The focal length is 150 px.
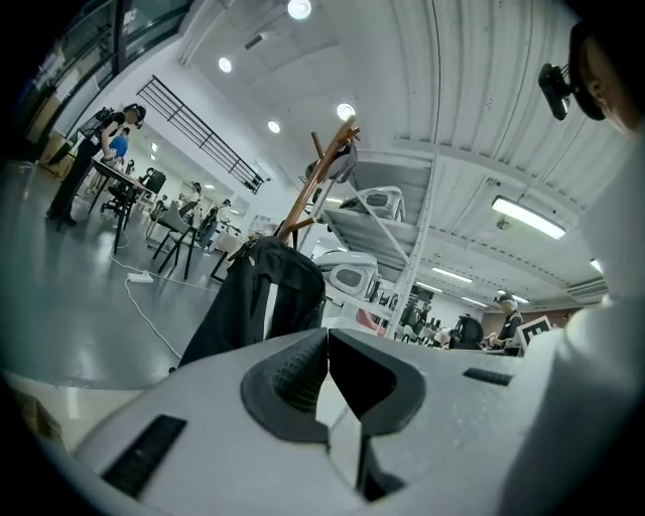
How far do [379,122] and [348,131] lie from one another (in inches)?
59.65

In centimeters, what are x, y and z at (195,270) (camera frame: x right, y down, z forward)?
(-196.7, 25.9, 188.5)

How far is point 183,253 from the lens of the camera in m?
2.050

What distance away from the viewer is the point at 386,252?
1.188m

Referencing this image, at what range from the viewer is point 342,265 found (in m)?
0.760

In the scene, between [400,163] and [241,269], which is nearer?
[241,269]

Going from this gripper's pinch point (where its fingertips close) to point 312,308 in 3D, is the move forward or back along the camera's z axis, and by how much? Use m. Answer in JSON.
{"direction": "forward", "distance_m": 0.262}

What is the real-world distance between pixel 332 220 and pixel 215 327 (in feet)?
3.012

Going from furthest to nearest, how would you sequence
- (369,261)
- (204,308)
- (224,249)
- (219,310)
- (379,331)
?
1. (379,331)
2. (224,249)
3. (204,308)
4. (369,261)
5. (219,310)

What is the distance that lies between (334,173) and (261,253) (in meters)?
0.385

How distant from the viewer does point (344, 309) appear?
2.430m

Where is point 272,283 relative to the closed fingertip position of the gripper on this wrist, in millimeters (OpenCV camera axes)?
(-143, 24, 265)

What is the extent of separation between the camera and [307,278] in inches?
16.34

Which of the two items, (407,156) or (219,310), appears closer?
(219,310)

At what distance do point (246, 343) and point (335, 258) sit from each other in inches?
24.79

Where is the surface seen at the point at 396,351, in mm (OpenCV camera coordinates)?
(37, 51, 67)

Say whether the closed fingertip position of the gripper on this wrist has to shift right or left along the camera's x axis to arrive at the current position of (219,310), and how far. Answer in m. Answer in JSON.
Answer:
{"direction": "left", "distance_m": 0.194}

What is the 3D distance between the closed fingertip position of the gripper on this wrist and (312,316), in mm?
275

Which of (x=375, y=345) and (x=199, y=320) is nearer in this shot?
(x=375, y=345)

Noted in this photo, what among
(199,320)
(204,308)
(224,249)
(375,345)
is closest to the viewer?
(375,345)

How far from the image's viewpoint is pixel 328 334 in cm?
10.1

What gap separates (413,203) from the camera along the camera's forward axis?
105.8 centimetres

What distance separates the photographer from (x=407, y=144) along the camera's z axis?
1.432m

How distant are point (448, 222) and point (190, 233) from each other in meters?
4.085

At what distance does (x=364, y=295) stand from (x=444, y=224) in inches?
115.33

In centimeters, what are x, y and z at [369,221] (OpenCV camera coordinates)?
(24.0, -17.6, 79.8)

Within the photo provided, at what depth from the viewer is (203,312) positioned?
1140 mm
